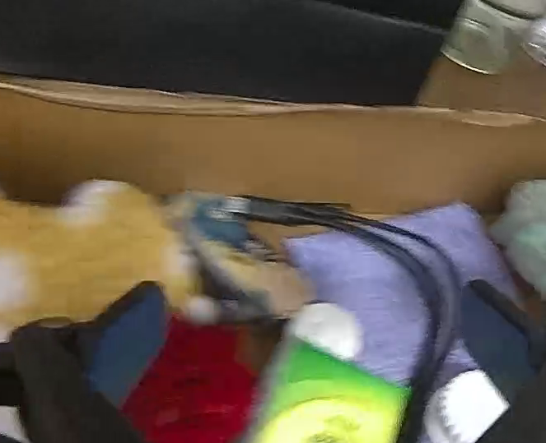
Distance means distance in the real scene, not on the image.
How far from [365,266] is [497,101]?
182 millimetres

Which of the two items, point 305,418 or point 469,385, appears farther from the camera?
point 469,385

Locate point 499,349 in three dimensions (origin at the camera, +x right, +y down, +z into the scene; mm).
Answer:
(47, 28, 123)

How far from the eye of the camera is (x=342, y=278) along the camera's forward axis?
0.849 feet

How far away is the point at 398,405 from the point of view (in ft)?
0.725

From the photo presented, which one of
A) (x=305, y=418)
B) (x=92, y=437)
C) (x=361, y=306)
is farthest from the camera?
(x=361, y=306)

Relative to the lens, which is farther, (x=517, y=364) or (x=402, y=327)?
(x=402, y=327)

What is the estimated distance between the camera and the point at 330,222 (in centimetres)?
27.5

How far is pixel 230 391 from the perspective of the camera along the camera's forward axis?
0.201 m

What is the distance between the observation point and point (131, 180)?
0.807 ft

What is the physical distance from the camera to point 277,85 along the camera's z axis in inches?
12.92

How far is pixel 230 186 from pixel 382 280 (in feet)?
0.252

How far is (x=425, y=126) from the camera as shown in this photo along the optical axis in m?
0.249

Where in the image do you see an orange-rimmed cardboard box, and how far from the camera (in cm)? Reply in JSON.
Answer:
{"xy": [235, 123], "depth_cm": 23.4}

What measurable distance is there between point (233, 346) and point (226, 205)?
0.226 ft

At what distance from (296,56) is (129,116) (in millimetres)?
121

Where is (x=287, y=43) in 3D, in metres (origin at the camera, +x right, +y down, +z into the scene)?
(0.007, -0.091, 0.307)

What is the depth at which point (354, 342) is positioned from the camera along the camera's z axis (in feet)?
0.775

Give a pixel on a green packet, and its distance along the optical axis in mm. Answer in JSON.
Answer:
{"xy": [326, 402], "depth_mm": 204}

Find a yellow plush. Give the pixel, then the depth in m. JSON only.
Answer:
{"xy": [44, 246], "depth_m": 0.193}
